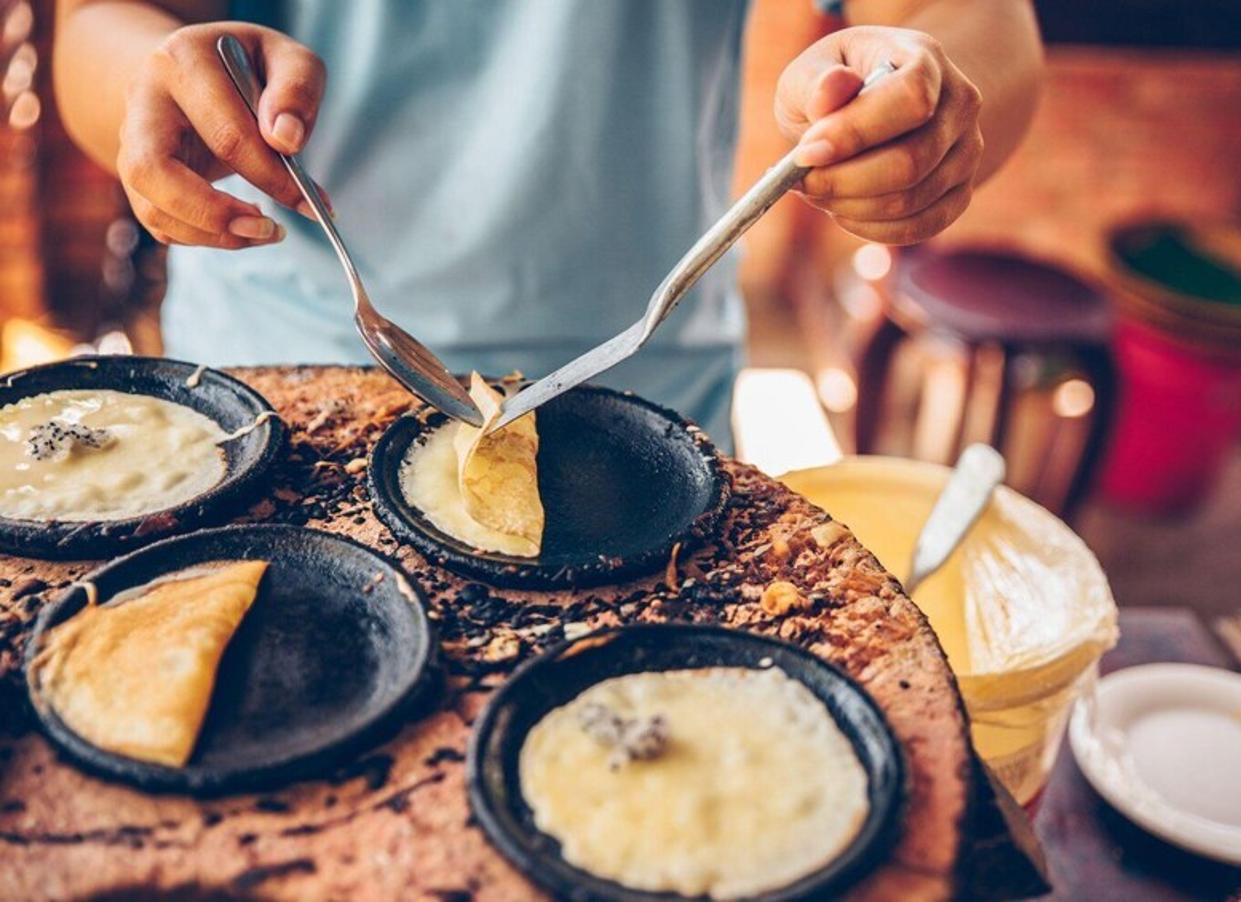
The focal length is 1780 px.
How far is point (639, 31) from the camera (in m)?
0.897
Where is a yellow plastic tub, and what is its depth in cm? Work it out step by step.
Pixel: (989, 604)
Opposite edges: (874, 457), (1066, 719)
Apparent size = √((1066 − 874)² + (719 − 457)²) = 325 px
Physical size ≈ 15.4 cm
Depth = focal length × physical size ÷ apparent size = 1780 × 15.4 ÷ 325 = 84.3 cm
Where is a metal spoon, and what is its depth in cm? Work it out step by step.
Pixel: (366, 316)
Opposite edges: (219, 42), (475, 425)
Apparent size = √((475 − 219)² + (425 − 42)²) = 461 px
Physical size ≈ 20.5 cm
Depth = focal length × physical size ÷ apparent size = 1780 × 20.5 ÷ 461 = 79.2 cm
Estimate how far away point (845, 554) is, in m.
0.746
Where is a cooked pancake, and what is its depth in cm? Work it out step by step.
Pixel: (695, 783)
Opposite edges: (523, 773), (864, 789)
Apparent size = √((864 − 523)² + (789 − 773)²) = 341 px
Physical size ≈ 12.0 cm
Depth = focal length × physical size ÷ apparent size = 1780 × 12.0 ÷ 341 = 62.6 cm
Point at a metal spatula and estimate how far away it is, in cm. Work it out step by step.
Pixel: (671, 283)
Opposite edges: (489, 430), (895, 69)
Apparent size = √((895 − 489)² + (430 − 69)²) = 543 px
Physical size ≈ 21.8 cm
Depth = focal length × physical size ÷ apparent size = 1780 × 21.8 ÷ 543 = 71.5 cm
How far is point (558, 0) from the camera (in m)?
0.870
